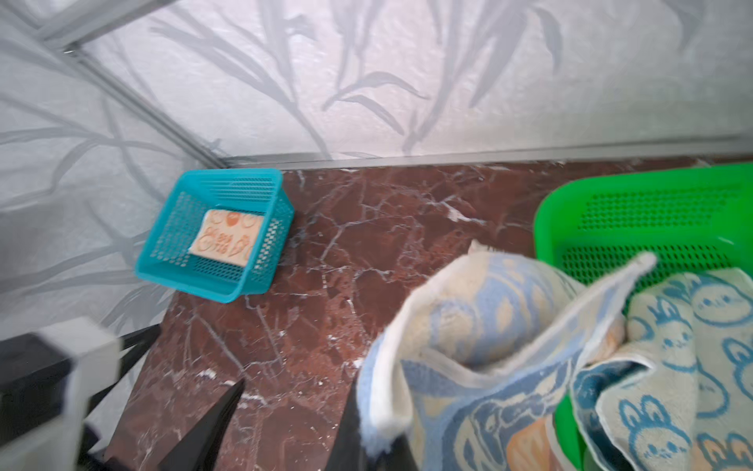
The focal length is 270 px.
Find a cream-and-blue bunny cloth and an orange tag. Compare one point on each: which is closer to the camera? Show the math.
Cream-and-blue bunny cloth: pixel (662, 403), depth ≈ 24.2 cm
Orange tag: pixel (228, 232), depth ≈ 66.0 cm
Depths: 24.2 < 66.0
Answer: cream-and-blue bunny cloth
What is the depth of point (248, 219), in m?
0.65
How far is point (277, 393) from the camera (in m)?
0.48
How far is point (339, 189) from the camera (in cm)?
60.5
